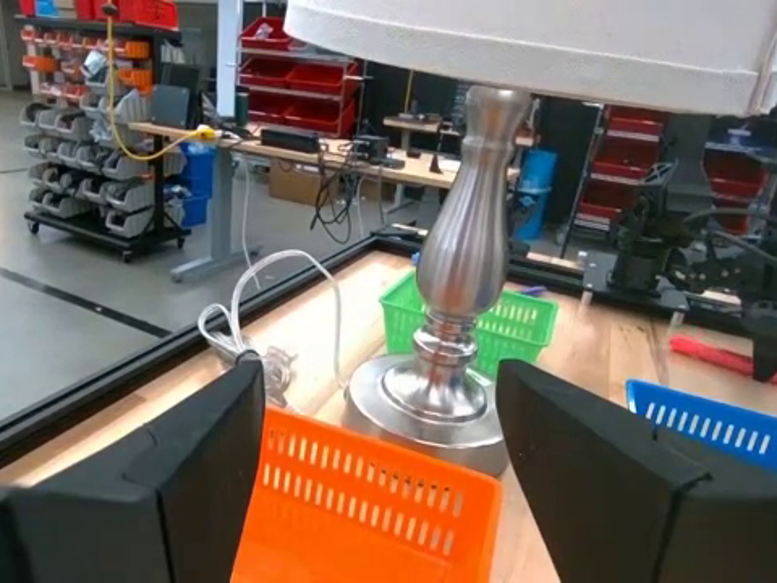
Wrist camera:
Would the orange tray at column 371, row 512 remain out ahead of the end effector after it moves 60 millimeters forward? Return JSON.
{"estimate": true}

